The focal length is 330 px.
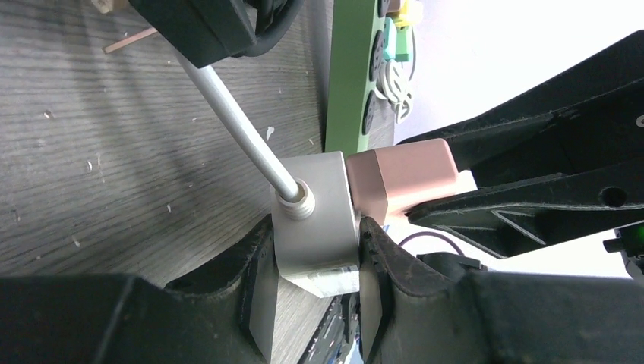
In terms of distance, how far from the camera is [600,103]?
15.1cm

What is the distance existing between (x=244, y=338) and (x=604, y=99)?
0.182m

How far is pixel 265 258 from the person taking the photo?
10.7 centimetres

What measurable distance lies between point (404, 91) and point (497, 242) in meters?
0.322

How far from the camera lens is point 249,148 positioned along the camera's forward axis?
9.9cm

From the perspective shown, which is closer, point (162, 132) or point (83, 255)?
point (83, 255)

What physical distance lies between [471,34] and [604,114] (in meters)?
0.528

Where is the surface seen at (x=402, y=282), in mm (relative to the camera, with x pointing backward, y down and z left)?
(-75, 22, -19)

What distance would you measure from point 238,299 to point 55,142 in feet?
0.209

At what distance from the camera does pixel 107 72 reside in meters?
0.096

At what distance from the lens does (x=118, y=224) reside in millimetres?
104

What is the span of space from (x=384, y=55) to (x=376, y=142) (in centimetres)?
12.9

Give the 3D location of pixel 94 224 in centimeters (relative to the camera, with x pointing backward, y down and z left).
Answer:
(-9.7, 1.2, 6.7)

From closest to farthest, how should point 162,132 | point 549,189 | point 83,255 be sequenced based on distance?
point 83,255, point 162,132, point 549,189

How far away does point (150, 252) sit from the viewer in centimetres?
11.7

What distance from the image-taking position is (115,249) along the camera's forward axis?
0.104 m

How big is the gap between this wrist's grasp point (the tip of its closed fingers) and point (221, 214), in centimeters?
4.5

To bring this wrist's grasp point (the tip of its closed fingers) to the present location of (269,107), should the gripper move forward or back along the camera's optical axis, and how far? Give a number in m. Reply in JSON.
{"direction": "forward", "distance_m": 0.039}

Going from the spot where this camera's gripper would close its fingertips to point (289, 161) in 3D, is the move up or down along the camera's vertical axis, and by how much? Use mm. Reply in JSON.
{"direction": "up", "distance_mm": 27}

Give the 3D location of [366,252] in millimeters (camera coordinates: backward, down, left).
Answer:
(-106, 22, -14)

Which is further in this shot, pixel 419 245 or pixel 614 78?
pixel 419 245

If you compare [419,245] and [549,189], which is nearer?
[549,189]

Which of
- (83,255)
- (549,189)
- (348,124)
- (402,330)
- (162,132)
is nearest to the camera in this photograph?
(402,330)

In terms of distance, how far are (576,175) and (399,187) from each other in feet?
0.248

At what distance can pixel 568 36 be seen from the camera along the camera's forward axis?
555mm

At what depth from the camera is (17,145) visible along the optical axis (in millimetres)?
77

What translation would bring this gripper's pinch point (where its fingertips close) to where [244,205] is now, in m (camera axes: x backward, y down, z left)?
(-0.023, -0.007, 0.038)
